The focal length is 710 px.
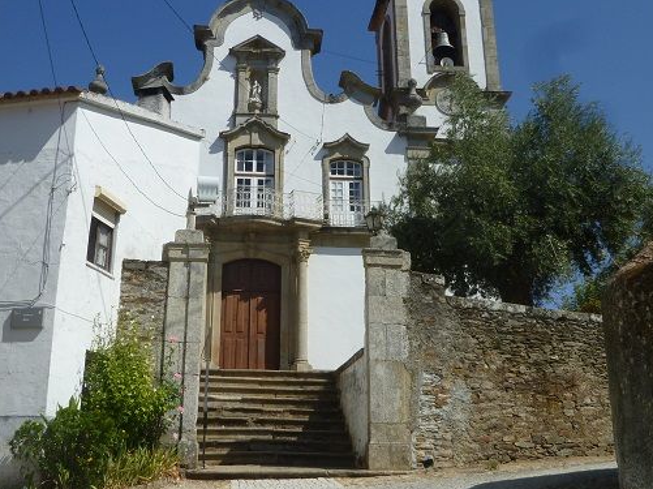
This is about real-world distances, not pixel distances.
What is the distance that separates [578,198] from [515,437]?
19.5 ft

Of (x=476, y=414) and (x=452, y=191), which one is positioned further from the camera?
(x=452, y=191)

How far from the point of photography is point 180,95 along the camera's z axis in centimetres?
1742

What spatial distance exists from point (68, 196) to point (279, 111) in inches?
368

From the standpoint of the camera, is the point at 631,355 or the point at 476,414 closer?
the point at 631,355

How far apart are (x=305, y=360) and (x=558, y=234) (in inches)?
225

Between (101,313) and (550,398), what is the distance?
6459 mm

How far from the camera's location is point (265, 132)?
56.5 ft

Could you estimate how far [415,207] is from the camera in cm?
1568

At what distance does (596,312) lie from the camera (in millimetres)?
13720

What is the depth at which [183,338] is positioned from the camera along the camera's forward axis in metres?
9.55

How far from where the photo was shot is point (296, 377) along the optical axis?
1180 centimetres

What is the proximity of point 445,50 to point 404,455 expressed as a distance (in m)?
14.2

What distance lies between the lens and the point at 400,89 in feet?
62.5

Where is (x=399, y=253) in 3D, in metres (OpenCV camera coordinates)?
(1.03, 0.13, 10.23)

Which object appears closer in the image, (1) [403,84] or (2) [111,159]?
(2) [111,159]

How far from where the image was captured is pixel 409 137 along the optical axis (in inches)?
707

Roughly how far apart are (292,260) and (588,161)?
6.46 m

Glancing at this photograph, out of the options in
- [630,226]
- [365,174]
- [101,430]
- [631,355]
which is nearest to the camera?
[631,355]

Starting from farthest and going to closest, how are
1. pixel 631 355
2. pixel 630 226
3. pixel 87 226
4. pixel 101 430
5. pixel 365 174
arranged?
pixel 365 174
pixel 630 226
pixel 87 226
pixel 101 430
pixel 631 355

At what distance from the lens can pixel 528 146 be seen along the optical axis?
1506cm

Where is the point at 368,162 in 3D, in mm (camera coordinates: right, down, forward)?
(1012, -2021, 17554)

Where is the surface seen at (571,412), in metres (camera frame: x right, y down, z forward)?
(3.48, 2.39, 10.55)
